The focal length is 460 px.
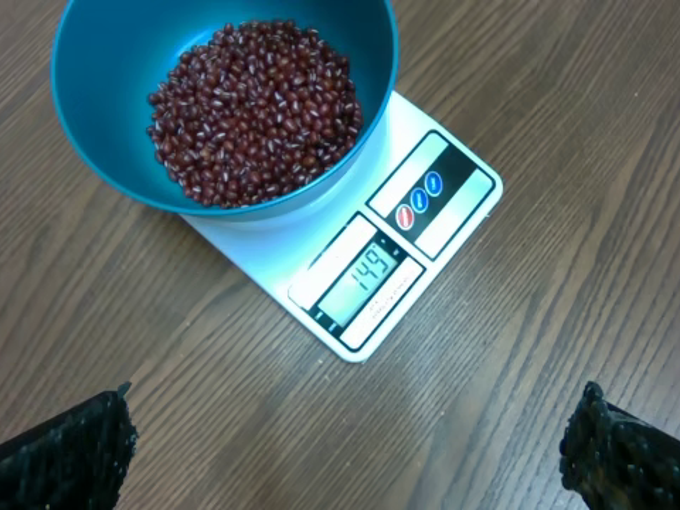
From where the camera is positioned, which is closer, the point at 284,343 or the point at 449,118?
the point at 284,343

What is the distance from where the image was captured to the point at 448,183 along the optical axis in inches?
11.38

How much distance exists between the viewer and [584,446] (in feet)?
0.30

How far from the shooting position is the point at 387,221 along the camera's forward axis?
284 millimetres

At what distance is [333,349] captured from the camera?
272mm

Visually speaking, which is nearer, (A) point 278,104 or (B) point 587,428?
(B) point 587,428

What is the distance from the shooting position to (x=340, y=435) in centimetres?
27.5

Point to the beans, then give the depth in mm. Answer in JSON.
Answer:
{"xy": [258, 111], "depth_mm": 264}

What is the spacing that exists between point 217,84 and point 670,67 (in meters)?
0.32

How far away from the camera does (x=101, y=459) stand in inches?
3.43

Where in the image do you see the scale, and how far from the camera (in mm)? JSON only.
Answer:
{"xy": [264, 265], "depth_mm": 280}

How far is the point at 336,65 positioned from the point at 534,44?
0.16 meters

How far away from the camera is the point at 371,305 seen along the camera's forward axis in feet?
0.90

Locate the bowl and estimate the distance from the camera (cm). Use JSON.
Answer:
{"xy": [88, 85], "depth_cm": 24.2}

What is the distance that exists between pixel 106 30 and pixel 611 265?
0.33 metres

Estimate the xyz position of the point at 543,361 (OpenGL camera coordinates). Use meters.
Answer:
(0.126, -0.066, -0.278)

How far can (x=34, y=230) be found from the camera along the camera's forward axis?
0.32 meters

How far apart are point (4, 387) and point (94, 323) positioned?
2.58 inches

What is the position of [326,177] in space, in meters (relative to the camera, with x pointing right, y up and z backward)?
(-0.006, 0.034, -0.206)

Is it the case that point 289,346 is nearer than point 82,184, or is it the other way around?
point 289,346
